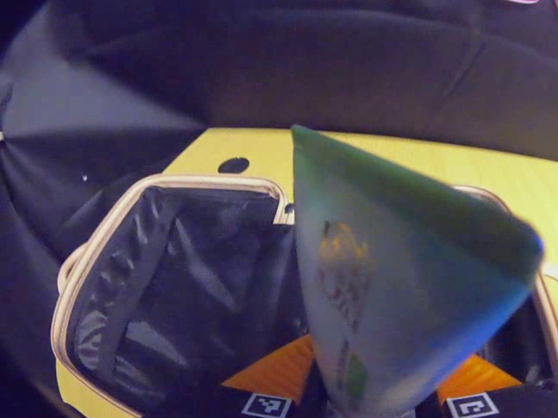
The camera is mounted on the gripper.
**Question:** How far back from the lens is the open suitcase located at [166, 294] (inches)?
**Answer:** 9.6

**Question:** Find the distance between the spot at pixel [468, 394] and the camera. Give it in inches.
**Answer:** 2.1

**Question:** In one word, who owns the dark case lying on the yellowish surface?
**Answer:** Unknown

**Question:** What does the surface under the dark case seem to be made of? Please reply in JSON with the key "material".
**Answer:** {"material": "wood or a wood-like laminate"}

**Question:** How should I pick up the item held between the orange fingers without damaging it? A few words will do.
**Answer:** Grip it gently, without crushing it.

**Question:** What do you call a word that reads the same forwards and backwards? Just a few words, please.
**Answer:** It's called a palindrome.

